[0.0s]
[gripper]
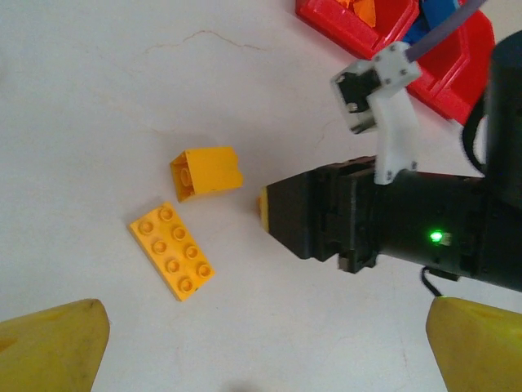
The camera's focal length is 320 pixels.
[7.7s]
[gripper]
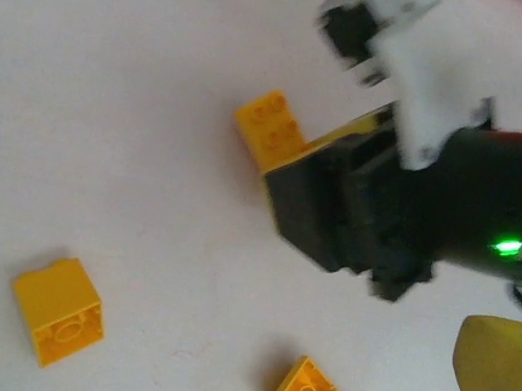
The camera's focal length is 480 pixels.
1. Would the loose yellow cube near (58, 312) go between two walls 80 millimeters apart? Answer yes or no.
Yes
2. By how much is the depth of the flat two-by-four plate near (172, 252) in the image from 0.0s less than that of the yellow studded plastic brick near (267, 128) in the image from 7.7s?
59 millimeters
